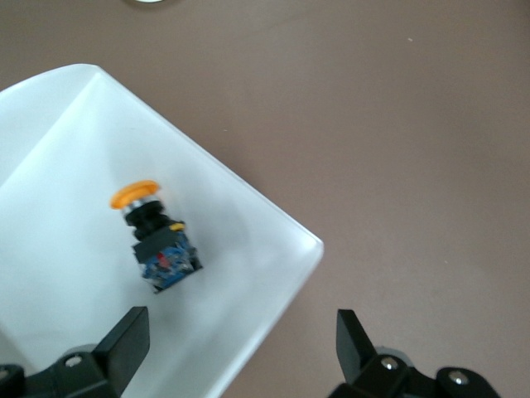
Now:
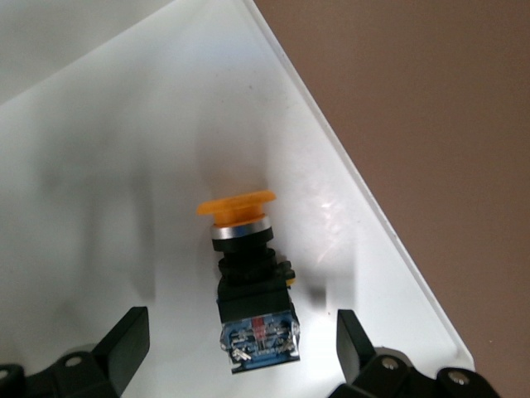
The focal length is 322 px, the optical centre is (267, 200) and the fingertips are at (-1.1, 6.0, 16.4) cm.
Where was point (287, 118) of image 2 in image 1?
[159, 138]
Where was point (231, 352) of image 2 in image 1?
[151, 281]
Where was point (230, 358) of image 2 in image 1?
[151, 285]
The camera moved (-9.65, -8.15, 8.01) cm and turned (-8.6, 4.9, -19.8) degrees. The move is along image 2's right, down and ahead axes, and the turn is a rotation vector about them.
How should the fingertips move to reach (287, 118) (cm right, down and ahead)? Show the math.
In image 1: (159, 138)
Lens distortion: small
With the camera's turn undone = (159, 138) rotated by (8.6, -4.9, 19.8) degrees = (160, 43)
Shift in x = 160 - 287 = -127 px
Pixels from centre = 160 - 267 = -107 px
Depth = (focal length * move right - pixels from centre * move ahead) / shift = (322 * (-9.65) - (-107) * 8.01) / (-127) = (-3107.3 - (-857.07)) / (-127) = -2250.23 / (-127) = 17.7 cm
Right of the camera = (x - centre x) * depth / focal length = (287 - 267) * 17.7 / 322 = 1.1 cm
Down from the camera = (y - centre y) * depth / focal length = (118 - 200) * 17.7 / 322 = -4.5 cm
From the fingertips = (right, down, depth) - fingertips = (1.1, -4.5, 17.7) - (-1.1, 6.0, 16.4) = (2.2, -10.5, 1.3) cm
Is that point where the fingertips would close? no
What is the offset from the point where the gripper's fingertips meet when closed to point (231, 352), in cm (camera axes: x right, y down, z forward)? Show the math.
In image 1: (151, 281)
Lens distortion: small
With the camera's turn undone = (151, 281) rotated by (8.6, -4.9, 19.8) degrees = (109, 185)
Shift in y = 185 - 352 = -167 px
Pixels from centre = 185 - 200 = -15 px
Depth = (focal length * move down - pixels from centre * move ahead) / shift = (322 * (-8.15) - (-15) * 8.01) / (-167) = (-2624.3 - (-120.15)) / (-167) = -2504.15 / (-167) = 15.0 cm
Right of the camera = (x - centre x) * depth / focal length = (231 - 267) * 15.0 / 322 = -1.7 cm
Down from the camera = (y - centre y) * depth / focal length = (352 - 200) * 15.0 / 322 = 7.1 cm
From the fingertips = (right, down, depth) - fingertips = (-1.7, 7.1, 15.0) - (-1.1, 6.0, 16.4) = (-0.6, 1.1, -1.4) cm
Is that point where the fingertips would close? maybe
